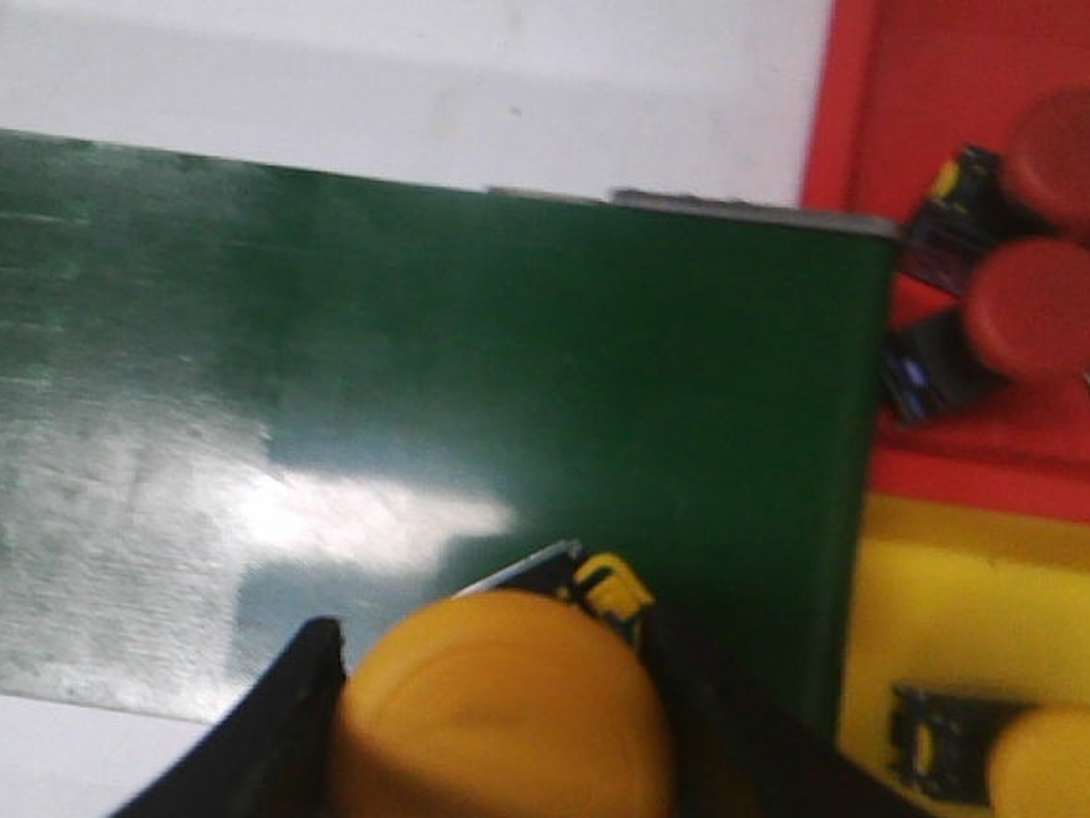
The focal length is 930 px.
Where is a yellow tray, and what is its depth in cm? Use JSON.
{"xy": [971, 596], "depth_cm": 29.6}
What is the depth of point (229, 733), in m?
0.086
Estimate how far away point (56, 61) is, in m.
0.343
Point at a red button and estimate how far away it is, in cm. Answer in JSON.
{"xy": [1030, 311], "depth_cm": 23.1}
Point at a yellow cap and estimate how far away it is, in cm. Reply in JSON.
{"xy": [501, 758], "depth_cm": 9.1}
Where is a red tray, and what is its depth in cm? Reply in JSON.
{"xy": [929, 73], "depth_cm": 32.3}
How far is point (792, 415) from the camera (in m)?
0.238
